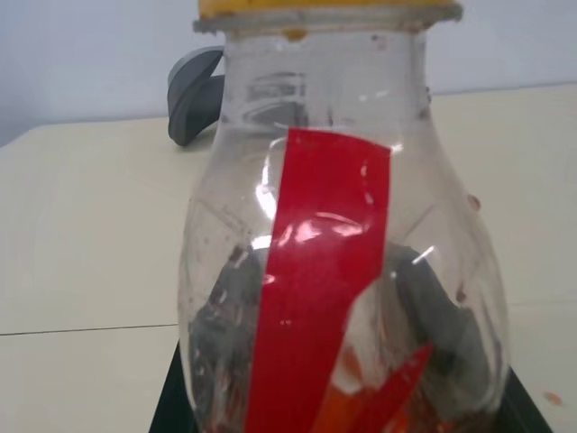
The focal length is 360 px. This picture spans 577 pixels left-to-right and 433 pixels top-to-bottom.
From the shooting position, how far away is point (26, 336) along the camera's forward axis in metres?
0.195

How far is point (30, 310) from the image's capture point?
21.2 centimetres

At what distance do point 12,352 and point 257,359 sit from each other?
191mm

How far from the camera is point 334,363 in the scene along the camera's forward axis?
67 millimetres

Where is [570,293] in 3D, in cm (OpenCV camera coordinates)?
(14.6, 3.9, 18.2)

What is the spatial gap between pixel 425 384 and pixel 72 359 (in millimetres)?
182

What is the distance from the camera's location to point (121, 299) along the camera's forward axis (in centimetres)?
21.2

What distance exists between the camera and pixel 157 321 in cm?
19.5

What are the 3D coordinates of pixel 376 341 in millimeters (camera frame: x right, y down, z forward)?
(18, 26, 74)

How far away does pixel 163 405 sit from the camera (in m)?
0.068

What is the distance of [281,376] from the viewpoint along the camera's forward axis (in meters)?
0.062

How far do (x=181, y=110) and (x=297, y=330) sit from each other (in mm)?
333

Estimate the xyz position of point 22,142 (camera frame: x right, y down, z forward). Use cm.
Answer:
(-39.3, -11.1, 51.9)

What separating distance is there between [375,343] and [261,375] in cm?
2.5

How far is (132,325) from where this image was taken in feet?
0.636

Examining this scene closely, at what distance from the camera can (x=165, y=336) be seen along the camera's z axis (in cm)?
18.6
